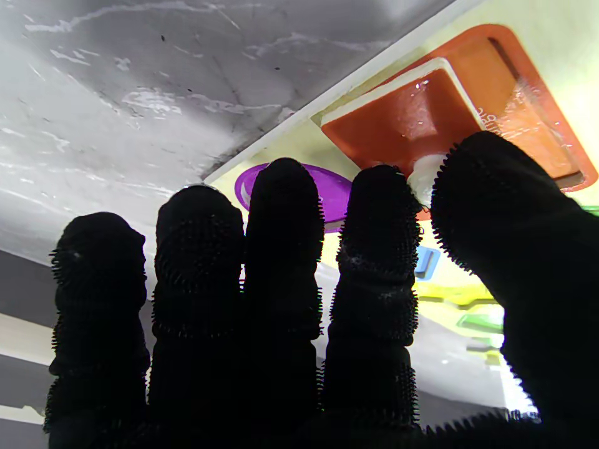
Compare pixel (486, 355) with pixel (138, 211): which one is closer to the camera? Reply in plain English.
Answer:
Measured from the camera, the closer of pixel (486, 355) and pixel (138, 211) is pixel (138, 211).
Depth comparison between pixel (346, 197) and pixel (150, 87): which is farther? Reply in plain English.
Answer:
Of pixel (346, 197) and pixel (150, 87), the more distant from the viewpoint is pixel (346, 197).
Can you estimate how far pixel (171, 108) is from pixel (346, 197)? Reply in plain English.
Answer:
The estimated distance from pixel (171, 108) to pixel (346, 197) is 65 mm.
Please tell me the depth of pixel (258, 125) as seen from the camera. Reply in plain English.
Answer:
Looking through the camera, pixel (258, 125) is about 102 mm away.
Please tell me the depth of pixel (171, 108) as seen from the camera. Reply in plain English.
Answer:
The distance from the camera to pixel (171, 108) is 101 mm.
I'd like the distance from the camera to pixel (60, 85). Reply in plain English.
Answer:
The camera is separated from pixel (60, 85) by 98 mm.
